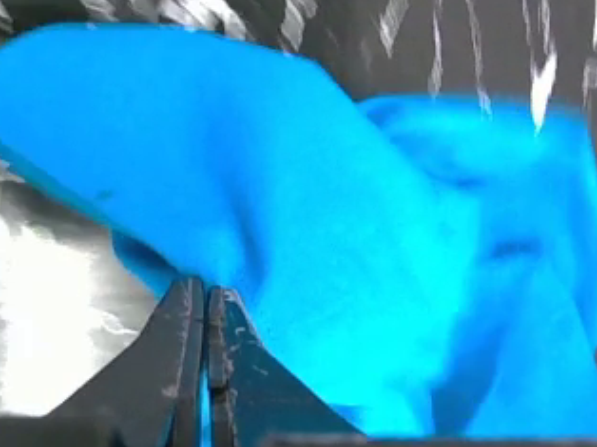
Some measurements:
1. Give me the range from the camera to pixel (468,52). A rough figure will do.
0.38 m
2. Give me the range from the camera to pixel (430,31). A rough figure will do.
0.37 m
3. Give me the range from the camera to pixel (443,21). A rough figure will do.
0.37 m
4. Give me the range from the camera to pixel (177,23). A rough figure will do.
0.31 m
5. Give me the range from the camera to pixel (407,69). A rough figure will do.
0.37 m
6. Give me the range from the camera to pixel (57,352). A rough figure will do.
0.31 m
